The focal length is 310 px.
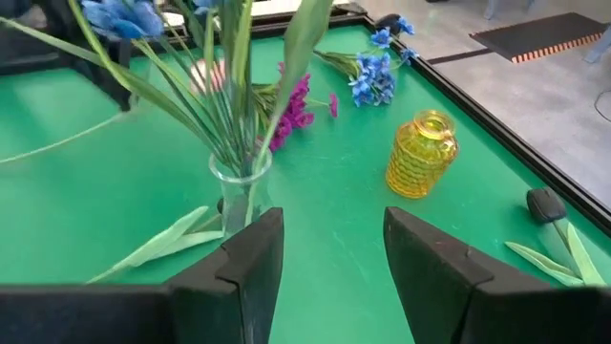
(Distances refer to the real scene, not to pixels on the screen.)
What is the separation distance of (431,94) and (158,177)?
0.460 meters

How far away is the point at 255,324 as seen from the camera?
68mm

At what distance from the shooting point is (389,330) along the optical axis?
28.8 cm

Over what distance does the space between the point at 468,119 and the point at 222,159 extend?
0.433 metres

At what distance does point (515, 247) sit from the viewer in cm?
34.6

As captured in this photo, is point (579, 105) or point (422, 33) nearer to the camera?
point (579, 105)

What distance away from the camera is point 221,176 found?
220mm

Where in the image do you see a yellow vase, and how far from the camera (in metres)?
[421,156], 0.341 metres

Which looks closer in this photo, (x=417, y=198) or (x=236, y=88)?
(x=236, y=88)

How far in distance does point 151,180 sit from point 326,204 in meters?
0.223

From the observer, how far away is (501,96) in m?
2.078

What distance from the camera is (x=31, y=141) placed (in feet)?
1.391

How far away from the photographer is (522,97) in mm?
2081

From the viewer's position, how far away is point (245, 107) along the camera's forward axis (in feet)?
0.704

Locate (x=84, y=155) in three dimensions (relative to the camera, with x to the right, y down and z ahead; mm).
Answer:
(-295, -19, 413)

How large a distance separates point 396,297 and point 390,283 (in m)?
0.015

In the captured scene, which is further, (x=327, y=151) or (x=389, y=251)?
(x=327, y=151)

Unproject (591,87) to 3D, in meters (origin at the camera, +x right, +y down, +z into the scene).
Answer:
(2.077, -0.592, 2.212)
